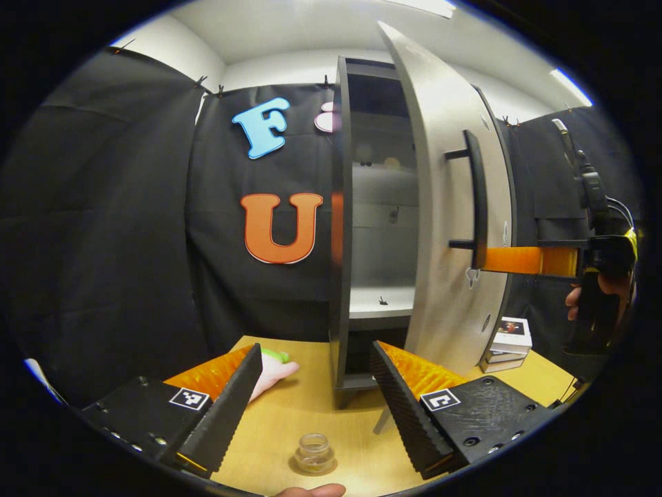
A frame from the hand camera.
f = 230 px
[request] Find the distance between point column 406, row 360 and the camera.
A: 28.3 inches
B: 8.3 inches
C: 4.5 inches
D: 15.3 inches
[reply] C: 4.5 inches
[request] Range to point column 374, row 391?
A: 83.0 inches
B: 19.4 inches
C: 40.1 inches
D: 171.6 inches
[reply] B: 19.4 inches
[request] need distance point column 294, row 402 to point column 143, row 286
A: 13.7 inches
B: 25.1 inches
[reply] B: 25.1 inches
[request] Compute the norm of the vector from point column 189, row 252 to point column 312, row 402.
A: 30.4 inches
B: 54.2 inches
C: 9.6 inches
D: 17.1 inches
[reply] A: 30.4 inches
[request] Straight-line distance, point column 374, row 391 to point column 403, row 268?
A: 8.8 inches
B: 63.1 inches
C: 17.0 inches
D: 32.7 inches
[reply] C: 17.0 inches
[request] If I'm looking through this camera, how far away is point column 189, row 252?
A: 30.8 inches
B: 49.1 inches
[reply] A: 30.8 inches
